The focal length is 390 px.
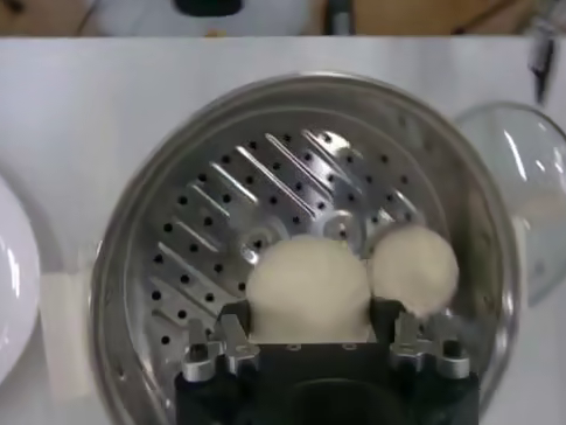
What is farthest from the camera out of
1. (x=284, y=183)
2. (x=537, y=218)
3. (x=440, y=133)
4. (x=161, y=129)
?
(x=537, y=218)

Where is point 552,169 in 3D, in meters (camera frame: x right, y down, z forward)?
(0.395, -0.062, 0.547)

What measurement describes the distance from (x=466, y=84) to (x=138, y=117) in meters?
0.425

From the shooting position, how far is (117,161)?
1.385 ft

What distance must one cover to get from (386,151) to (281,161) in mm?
92

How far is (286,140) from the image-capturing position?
0.314 m

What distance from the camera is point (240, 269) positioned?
309 mm

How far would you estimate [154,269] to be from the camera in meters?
0.297

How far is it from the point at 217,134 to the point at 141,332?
0.161m

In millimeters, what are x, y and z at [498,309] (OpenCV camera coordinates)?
(165, 75, 286)

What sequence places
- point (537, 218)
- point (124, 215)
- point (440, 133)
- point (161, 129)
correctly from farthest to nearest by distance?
point (537, 218)
point (161, 129)
point (440, 133)
point (124, 215)

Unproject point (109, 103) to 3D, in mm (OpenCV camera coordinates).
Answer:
(-186, -117, 419)

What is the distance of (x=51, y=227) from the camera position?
409mm

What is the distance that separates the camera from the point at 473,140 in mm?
516

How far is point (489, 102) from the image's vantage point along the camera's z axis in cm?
52.6

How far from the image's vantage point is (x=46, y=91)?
1.329ft

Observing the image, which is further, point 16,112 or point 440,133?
point 16,112

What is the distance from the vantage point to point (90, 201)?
0.417 meters

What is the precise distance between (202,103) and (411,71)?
0.273 meters

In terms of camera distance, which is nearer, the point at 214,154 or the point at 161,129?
the point at 214,154

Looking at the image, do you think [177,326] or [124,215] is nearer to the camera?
[124,215]

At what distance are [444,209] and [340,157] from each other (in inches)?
3.93

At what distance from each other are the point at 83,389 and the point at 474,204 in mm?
303
